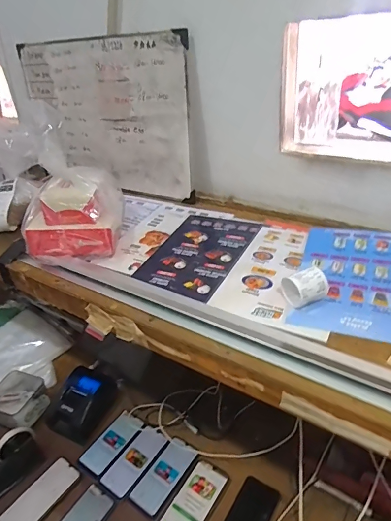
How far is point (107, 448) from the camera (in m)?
0.900
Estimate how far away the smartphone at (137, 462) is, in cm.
86.5
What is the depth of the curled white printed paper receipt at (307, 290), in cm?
65.0
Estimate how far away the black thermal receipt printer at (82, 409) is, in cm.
97.1
